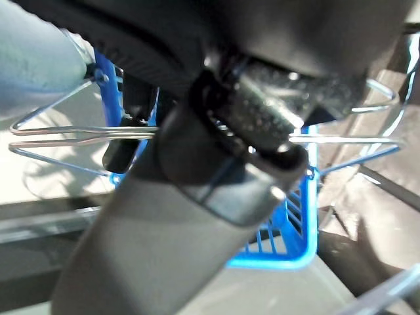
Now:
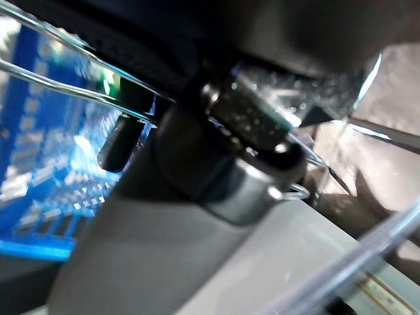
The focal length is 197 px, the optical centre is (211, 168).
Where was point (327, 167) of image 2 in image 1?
[332, 208]
